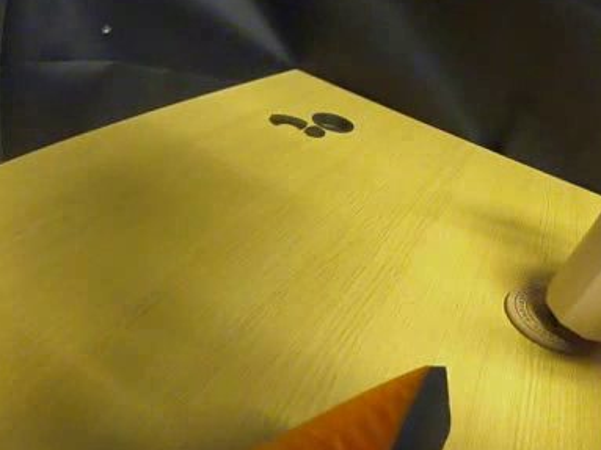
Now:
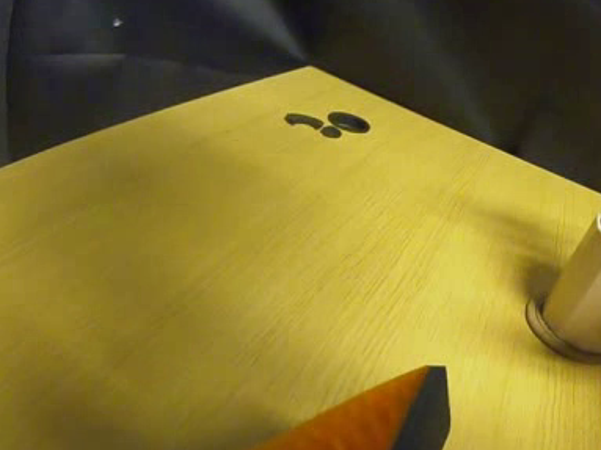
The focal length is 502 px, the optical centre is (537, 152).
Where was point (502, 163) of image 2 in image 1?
[485, 161]
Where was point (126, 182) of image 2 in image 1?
[114, 182]
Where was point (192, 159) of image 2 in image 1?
[177, 159]
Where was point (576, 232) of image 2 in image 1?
[567, 228]
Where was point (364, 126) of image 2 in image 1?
[348, 126]
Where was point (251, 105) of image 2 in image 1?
[237, 107]
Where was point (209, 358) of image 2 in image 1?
[191, 347]
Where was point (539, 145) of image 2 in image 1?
[522, 142]
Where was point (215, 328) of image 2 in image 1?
[198, 319]
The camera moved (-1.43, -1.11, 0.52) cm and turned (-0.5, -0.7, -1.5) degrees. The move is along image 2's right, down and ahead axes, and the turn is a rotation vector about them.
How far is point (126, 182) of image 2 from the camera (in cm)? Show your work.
Same point in image 1: (114, 182)
Lens distortion: too large to triangulate
Depth ≈ 29.0 cm
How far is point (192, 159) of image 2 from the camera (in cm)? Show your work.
Same point in image 1: (177, 159)
Lens distortion: too large to triangulate
Depth ≈ 36.4 cm
